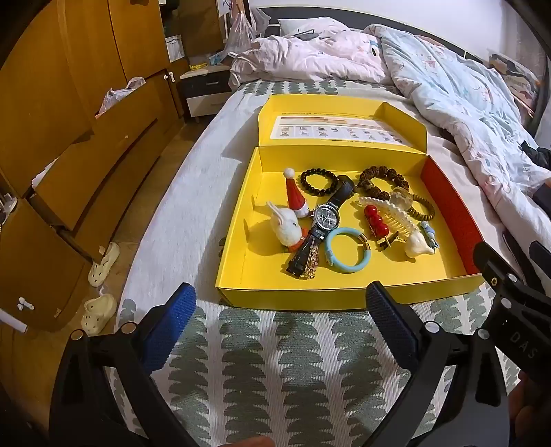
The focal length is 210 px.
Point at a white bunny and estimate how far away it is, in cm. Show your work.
Pixel: (284, 221)
Edge pixels: (278, 207), (293, 245)
Size in the image = √((293 − 278)² + (245 − 207)²) = 41 px
Real size ≈ 4.6 cm
Depth = focal length × real size / size in the image = 210 × 4.6 / 41 = 23.6 cm
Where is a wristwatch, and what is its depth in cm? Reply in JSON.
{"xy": [326, 218], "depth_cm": 27.9}
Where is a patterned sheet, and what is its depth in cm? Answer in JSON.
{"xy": [305, 379], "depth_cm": 18.0}
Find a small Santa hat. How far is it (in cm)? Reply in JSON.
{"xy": [297, 202], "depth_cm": 28.3}
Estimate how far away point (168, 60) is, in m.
1.023
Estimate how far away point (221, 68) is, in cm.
111.5
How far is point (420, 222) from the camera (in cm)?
27.3
